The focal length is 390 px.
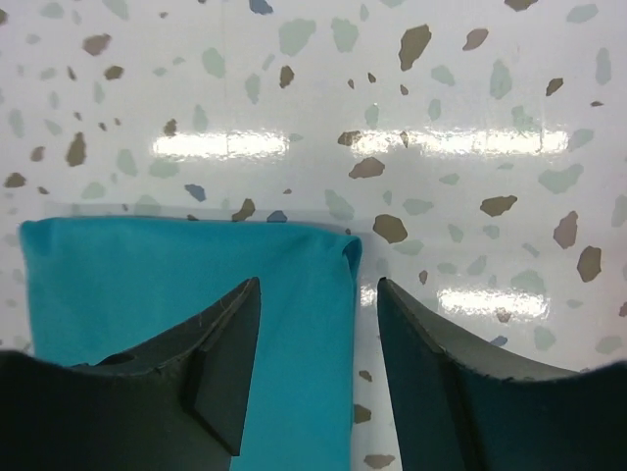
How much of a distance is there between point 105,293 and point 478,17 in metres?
0.288

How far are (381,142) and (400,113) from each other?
19 mm

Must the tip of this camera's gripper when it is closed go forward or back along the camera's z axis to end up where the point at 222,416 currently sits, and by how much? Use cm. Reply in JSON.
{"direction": "back", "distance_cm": 5.7}

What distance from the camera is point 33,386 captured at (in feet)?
0.121

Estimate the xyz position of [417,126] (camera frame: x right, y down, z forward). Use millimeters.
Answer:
(55, -65, 218)

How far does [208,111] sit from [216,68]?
0.085 ft

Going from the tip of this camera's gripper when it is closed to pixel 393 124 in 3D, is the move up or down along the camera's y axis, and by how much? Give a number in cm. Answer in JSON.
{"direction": "up", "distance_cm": 8.5}

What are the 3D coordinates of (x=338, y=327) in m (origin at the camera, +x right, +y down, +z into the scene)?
(0.010, 0.052, 0.233)

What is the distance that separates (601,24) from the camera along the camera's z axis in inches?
7.57

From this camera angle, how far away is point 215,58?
0.761 feet

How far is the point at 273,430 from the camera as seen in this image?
252 mm

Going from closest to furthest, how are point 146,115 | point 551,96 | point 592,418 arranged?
point 592,418, point 551,96, point 146,115

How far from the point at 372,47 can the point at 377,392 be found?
212 millimetres

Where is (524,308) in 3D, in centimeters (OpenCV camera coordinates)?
(12.0, 3.9, 22.6)

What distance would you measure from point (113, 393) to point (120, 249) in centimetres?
23.7

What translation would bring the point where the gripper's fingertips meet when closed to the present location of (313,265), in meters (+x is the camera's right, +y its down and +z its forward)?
(-0.004, -0.004, 0.080)

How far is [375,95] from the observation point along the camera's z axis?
0.718ft

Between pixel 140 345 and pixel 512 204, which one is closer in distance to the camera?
pixel 140 345

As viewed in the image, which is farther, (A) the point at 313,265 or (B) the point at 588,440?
(A) the point at 313,265

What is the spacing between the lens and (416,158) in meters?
0.221

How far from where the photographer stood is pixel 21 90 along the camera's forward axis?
26.0cm

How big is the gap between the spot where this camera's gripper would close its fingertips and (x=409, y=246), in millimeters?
99

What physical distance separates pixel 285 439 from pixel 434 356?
0.211 meters

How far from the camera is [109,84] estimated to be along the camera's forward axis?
0.812 feet

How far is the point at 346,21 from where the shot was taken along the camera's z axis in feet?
0.703

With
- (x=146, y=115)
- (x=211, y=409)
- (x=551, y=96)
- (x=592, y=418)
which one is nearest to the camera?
(x=592, y=418)
